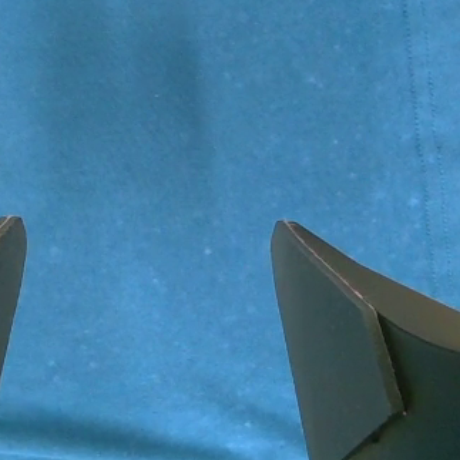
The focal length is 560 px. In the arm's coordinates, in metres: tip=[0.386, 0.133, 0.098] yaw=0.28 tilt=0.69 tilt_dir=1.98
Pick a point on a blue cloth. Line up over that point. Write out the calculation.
Blue cloth: at (157, 42)
Where the gripper would land: (168, 172)
Error right in the picture ≈ -0.005 m
Error up in the picture ≈ 0.051 m
Picture right, in the arm's axes = (cos(yaw), sin(yaw)) = (cos(0.28), sin(0.28)) = (0.961, 0.276)
Picture up, in the arm's axes = (-sin(yaw), cos(yaw)) = (-0.276, 0.961)
Move = error right × picture right + error up × picture up = -0.005 × (0.961, 0.276) + 0.051 × (-0.276, 0.961) = (-0.019, 0.048) m
Target = tip + move = (0.386, 0.133) + (-0.019, 0.048) = (0.367, 0.181) m
Distance to move = √((-0.019)² + 0.048²) = 0.052 m
Lined up to begin with (within 0.02 m)? 0.052 ≥ 0.02, so no
